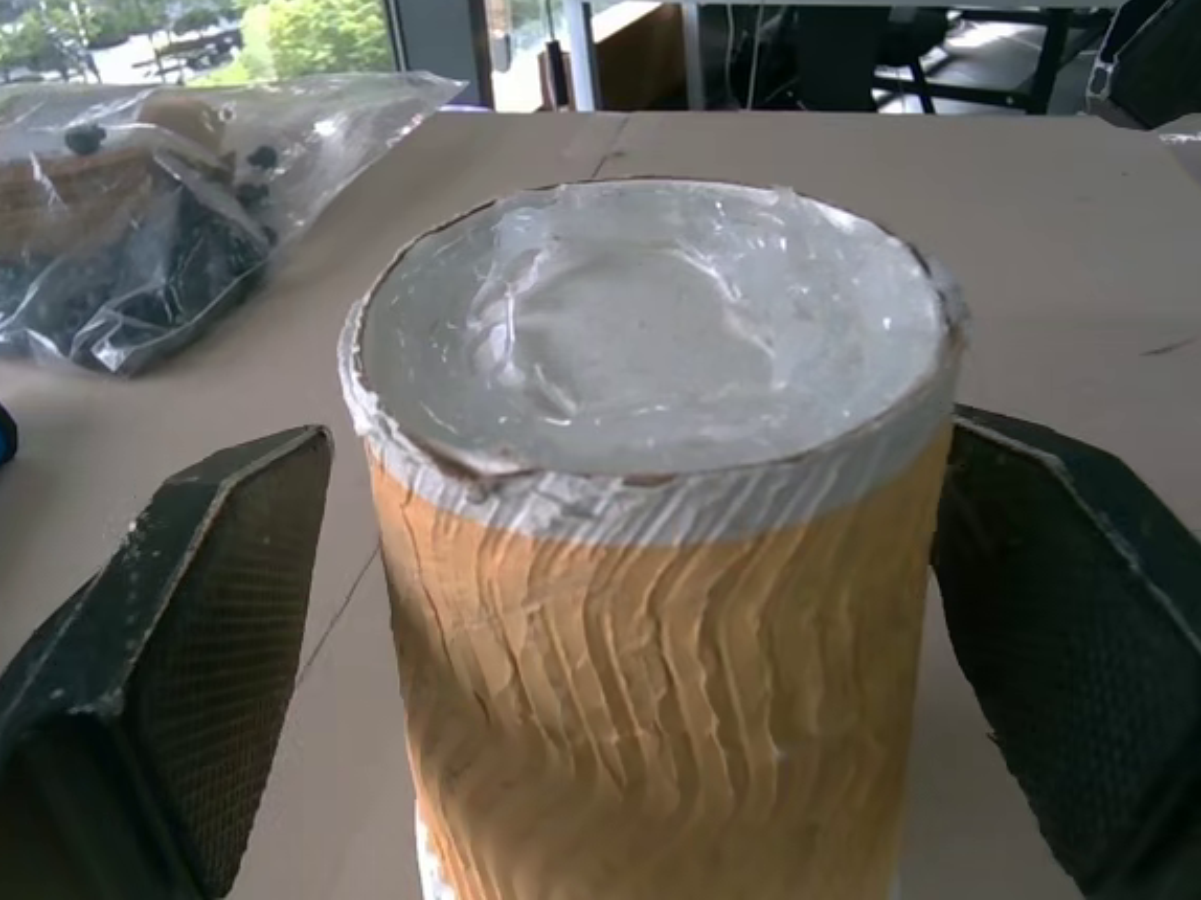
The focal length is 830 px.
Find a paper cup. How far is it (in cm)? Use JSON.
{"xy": [651, 407], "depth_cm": 6.6}
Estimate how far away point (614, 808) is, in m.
0.068
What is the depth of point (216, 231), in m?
0.420
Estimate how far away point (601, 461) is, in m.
0.060
